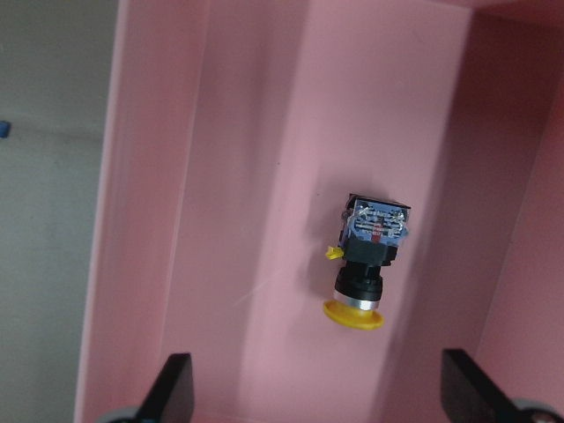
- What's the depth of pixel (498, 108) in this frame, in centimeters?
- 25.0 cm
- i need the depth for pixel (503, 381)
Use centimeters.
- 25.6 cm
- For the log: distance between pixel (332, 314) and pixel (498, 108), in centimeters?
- 16.1 cm
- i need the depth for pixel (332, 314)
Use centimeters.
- 24.6 cm
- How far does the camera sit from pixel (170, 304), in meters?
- 0.278 m
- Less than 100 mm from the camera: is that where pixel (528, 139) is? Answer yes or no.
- No
